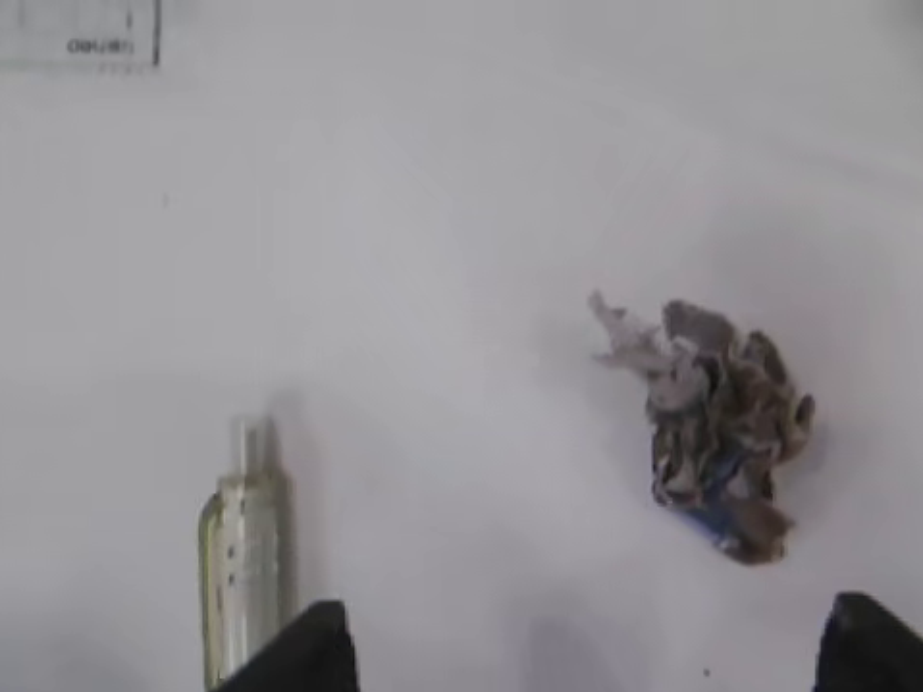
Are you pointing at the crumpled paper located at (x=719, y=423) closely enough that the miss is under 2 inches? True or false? True
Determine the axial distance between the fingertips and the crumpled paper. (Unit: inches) 1.7
